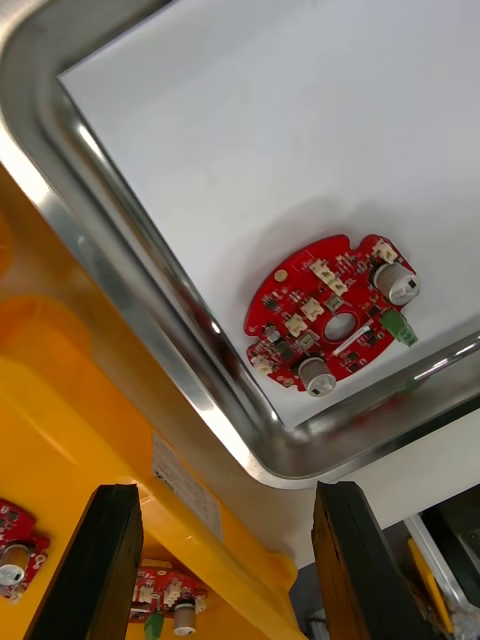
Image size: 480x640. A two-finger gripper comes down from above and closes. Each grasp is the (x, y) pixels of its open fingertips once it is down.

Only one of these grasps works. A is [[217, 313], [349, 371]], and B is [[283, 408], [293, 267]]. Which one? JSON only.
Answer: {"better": "A", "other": "finger_hits_object"}

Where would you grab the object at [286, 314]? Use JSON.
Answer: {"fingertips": [[224, 303], [347, 379]]}

